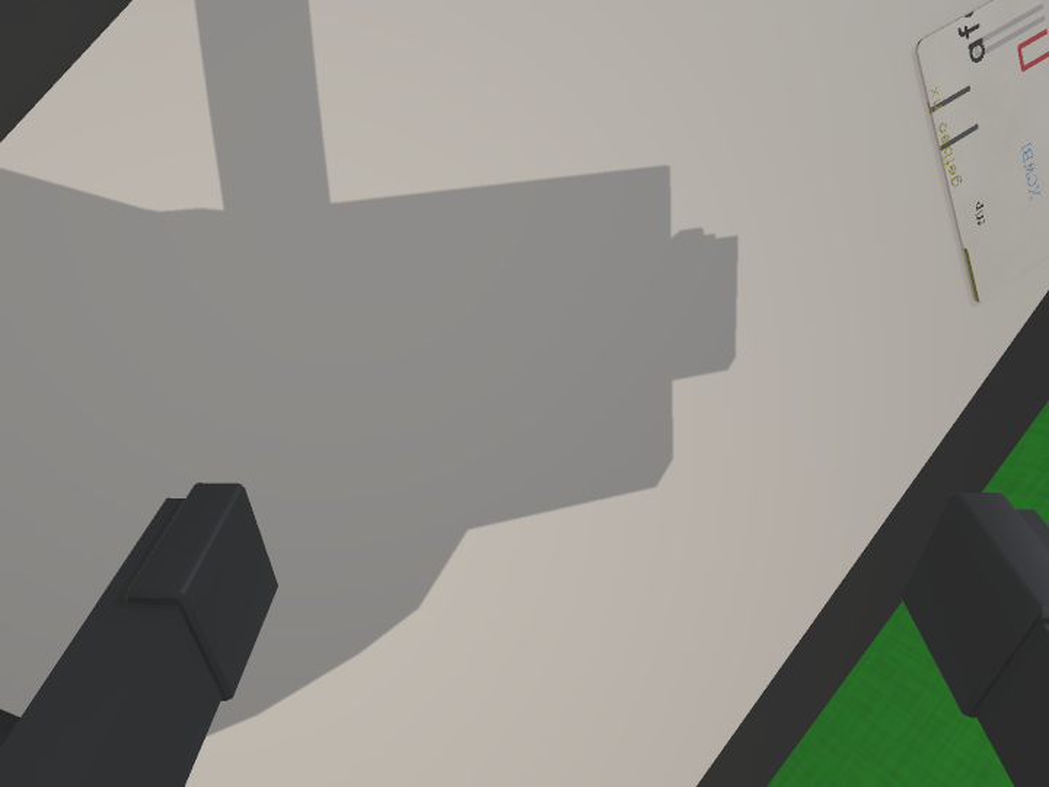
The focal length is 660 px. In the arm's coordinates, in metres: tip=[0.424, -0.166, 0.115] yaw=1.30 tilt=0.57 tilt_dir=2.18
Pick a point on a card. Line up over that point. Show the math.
Card: at (992, 136)
Going straight down, the gripper lands at: (445, 420)
Offset right in the image ~ 0.178 m
Offset up in the image ~ 0.079 m
Image right, in the arm's axes = (cos(yaw), sin(yaw)) = (cos(1.30), sin(1.30)) = (0.267, 0.964)
Image up, in the arm's axes = (-sin(yaw), cos(yaw)) = (-0.964, 0.267)
Move = offset right * image right + offset up * image up = 0.178 * (0.267, 0.964) + 0.079 * (-0.964, 0.267) = (-0.029, 0.193) m
Goal = tip + move = (0.424, -0.166) + (-0.029, 0.193) = (0.395, 0.027) m
Distance to move = sqrt((-0.029)**2 + 0.193**2) = 0.195 m
Already lined up (within 0.02 m)? 0.195 >= 0.02, so no
